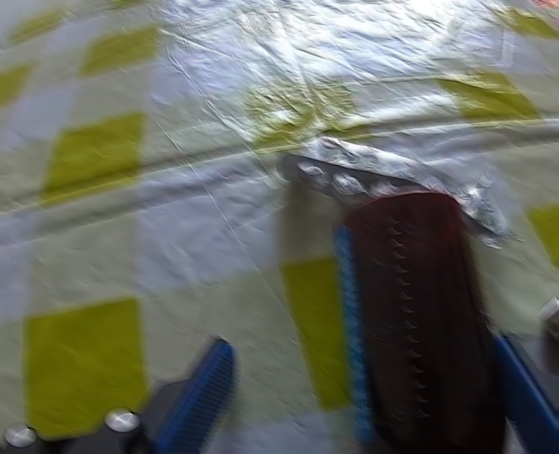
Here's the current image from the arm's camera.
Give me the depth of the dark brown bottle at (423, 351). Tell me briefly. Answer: I'd estimate 8.7 cm.
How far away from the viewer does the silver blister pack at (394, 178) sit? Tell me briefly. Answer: That's 15.6 cm.
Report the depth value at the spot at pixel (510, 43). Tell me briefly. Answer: Approximately 24.5 cm.
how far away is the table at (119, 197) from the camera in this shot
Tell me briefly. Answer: I'd estimate 17.1 cm.
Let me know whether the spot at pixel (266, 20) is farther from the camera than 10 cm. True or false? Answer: true
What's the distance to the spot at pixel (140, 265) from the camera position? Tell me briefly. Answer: The depth is 15.1 cm.
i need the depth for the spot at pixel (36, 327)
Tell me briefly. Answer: Maybe 13.7 cm.
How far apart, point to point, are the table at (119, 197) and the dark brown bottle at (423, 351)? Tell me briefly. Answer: Approximately 14.4 cm.
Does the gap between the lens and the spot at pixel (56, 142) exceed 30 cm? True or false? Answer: false
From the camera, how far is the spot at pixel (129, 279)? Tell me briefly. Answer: Approximately 14.8 cm.
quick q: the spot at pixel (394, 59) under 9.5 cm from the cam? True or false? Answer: false
